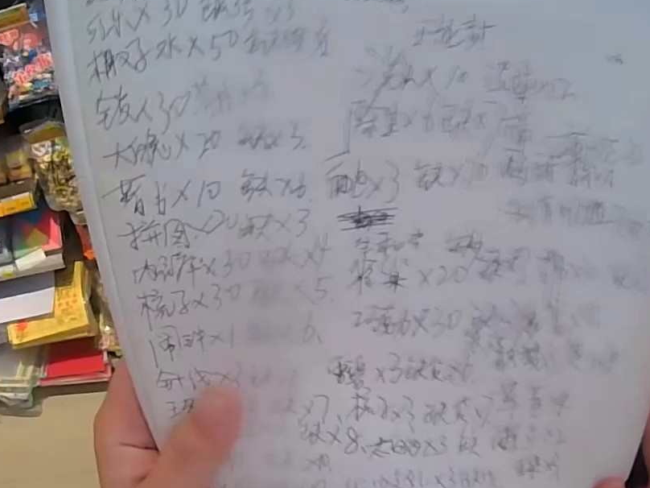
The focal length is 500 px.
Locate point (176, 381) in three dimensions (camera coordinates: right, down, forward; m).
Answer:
(-0.046, 0.043, 0.145)

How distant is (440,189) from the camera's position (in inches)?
5.27

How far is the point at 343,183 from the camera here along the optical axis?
130 millimetres

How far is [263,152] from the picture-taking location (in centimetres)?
12.4

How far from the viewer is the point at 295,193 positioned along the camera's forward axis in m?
0.129

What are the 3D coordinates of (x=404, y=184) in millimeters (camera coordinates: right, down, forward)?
(22, -16, 133)

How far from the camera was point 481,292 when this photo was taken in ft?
0.469

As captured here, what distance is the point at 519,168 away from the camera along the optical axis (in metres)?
0.132

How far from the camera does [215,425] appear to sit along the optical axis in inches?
5.65

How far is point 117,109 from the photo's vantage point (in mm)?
111

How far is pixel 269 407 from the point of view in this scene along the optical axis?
0.152 meters

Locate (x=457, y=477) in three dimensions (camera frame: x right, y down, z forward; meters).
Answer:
(0.049, 0.081, 0.156)
